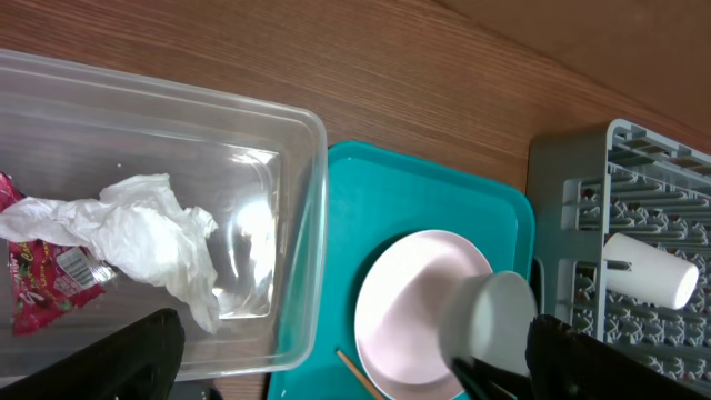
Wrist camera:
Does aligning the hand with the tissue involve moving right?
no
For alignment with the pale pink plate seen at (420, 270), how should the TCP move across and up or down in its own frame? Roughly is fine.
right 71 millimetres / down 175 millimetres
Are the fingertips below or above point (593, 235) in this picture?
below
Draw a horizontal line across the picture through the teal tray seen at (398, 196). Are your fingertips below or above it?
below
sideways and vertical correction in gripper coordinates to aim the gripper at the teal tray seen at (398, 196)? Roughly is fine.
right 47 millimetres / down 102 millimetres
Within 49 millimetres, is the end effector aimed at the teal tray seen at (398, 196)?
no
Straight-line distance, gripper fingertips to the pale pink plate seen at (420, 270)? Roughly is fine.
320 millimetres
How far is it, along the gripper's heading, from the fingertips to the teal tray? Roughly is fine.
298 millimetres
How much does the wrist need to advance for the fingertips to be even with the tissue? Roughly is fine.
155 millimetres
